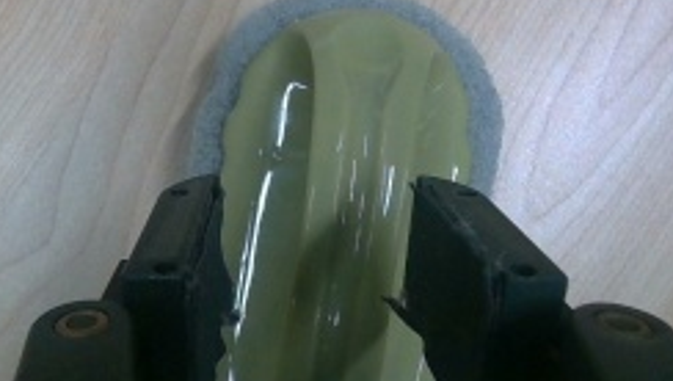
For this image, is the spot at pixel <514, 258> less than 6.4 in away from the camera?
yes
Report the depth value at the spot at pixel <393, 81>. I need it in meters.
0.133 m
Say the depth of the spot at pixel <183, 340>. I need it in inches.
2.9 in
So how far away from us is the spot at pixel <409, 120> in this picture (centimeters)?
13.2 cm
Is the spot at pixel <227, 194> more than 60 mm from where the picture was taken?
yes
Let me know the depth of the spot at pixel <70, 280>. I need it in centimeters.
17.0 cm
